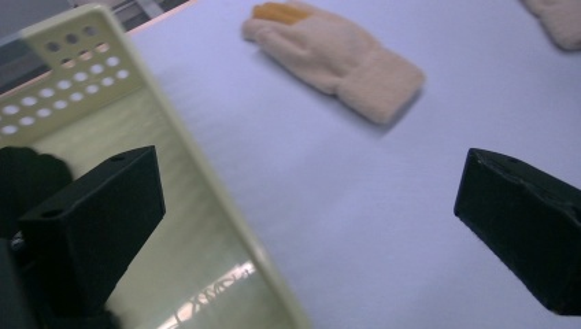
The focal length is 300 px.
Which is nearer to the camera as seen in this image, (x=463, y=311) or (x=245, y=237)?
(x=245, y=237)

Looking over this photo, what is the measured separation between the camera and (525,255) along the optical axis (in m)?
0.062

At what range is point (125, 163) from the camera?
0.070 m

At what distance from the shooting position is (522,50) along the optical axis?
11.56 inches

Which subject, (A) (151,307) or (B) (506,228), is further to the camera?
(A) (151,307)

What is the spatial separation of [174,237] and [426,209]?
0.193 meters

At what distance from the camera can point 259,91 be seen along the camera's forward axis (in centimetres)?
28.9

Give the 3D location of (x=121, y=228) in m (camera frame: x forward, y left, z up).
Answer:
(0.066, 0.037, -0.014)

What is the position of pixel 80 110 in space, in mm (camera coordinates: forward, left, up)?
(275, 195, 50)

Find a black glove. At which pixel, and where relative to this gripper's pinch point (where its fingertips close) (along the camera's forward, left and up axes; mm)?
[28, 180], offset (108, 206, -6)

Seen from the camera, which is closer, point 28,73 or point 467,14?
point 28,73

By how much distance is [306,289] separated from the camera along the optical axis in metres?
0.203

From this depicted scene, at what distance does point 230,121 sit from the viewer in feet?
0.896

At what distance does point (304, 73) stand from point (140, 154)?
0.750 ft

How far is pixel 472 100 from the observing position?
0.271m

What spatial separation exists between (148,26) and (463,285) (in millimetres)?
399

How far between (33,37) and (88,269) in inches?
9.95

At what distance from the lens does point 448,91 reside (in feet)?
0.910
